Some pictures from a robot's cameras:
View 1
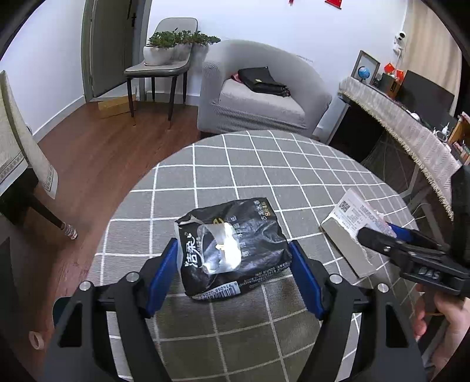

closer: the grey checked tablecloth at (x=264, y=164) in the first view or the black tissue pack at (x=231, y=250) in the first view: The black tissue pack.
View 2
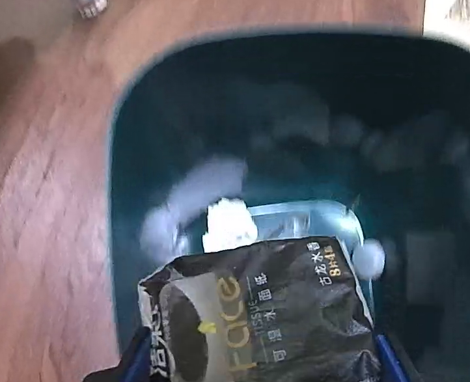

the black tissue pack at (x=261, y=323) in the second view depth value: 10 centimeters.
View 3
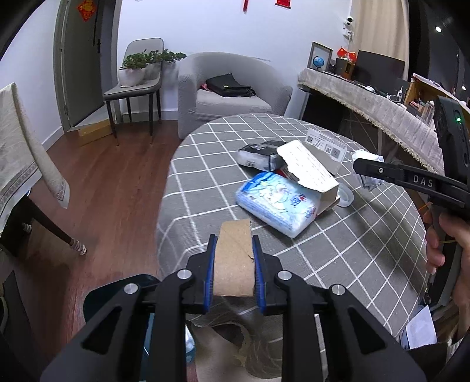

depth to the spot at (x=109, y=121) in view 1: 113 centimeters.
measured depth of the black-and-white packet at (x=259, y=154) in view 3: 21 centimeters.
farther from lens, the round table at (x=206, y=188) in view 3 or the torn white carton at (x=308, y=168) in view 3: The round table.
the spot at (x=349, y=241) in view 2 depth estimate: 43 centimeters.
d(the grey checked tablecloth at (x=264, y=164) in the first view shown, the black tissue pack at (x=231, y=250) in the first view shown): 14 centimeters.
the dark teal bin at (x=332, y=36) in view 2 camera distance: 20 centimeters.
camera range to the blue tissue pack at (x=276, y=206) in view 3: 16 centimeters.
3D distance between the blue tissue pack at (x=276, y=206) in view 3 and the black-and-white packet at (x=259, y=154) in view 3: 7 centimeters.
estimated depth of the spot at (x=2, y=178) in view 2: 47 centimeters.
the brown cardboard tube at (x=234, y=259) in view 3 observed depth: 10 centimeters.
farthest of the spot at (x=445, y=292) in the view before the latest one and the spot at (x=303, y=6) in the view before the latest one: The spot at (x=303, y=6) in the view before the latest one.
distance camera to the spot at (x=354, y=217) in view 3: 20 centimeters.
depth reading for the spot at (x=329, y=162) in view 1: 26 centimeters.
